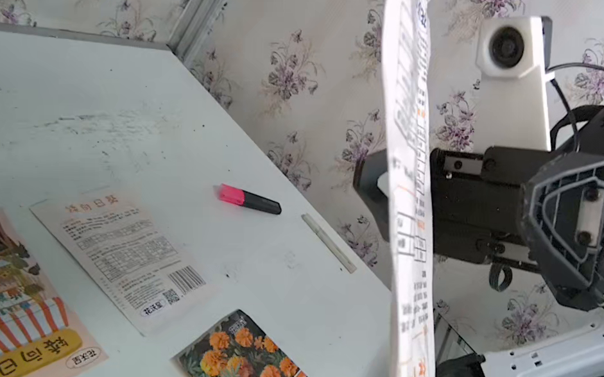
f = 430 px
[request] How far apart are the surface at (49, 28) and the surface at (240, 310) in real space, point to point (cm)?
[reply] The segment joining the surface at (49, 28) and the surface at (240, 310) has a length of 53.3 centimetres.
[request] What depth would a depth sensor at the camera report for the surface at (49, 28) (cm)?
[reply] The z-distance from the camera to the surface at (49, 28) is 79.1 centimetres.
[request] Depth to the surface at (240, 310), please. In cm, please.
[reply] The z-distance from the camera to the surface at (240, 310) is 56.4 centimetres.
